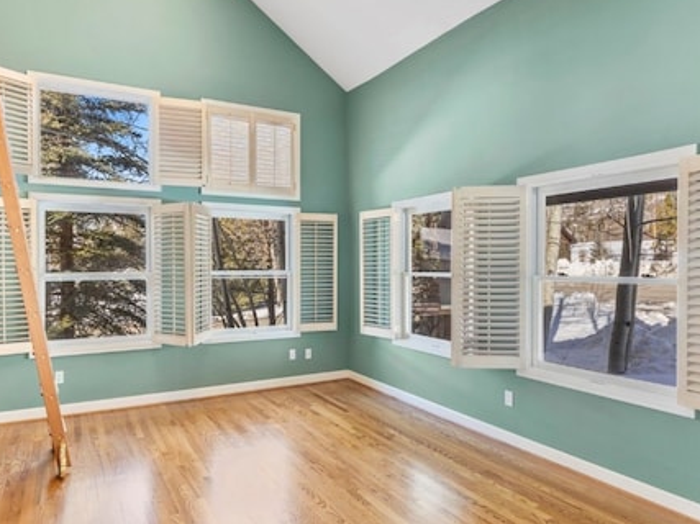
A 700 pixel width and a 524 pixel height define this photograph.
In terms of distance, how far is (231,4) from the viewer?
196 inches

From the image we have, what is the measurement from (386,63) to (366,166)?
1.06 metres

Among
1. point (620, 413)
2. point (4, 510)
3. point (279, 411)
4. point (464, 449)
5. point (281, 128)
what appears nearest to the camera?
point (4, 510)

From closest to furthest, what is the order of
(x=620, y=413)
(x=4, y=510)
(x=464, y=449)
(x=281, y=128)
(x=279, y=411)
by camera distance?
(x=4, y=510) < (x=620, y=413) < (x=464, y=449) < (x=279, y=411) < (x=281, y=128)

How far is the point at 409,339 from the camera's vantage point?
4.83 metres

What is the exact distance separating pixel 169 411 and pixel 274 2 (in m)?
4.21

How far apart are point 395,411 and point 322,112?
3.37 meters

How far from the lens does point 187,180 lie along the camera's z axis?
462 centimetres

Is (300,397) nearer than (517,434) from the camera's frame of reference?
No

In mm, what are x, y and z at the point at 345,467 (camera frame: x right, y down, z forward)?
(-43, 1393, 3201)

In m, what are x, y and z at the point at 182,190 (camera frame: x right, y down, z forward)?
(-1.68, -0.71, 4.65)

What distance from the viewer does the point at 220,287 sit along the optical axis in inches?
196

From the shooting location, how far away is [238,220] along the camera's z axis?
5.12 meters

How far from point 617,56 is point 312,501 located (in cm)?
324

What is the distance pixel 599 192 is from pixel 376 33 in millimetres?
2618

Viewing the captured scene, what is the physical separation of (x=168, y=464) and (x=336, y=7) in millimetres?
4239

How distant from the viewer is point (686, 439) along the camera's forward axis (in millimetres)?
2735

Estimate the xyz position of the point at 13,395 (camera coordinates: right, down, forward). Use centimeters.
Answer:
(-287, 114, 381)

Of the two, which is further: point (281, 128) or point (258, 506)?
point (281, 128)

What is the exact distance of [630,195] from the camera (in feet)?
10.3

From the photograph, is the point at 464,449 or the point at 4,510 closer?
the point at 4,510

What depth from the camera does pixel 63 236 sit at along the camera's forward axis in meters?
4.16

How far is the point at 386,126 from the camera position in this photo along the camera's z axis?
505cm
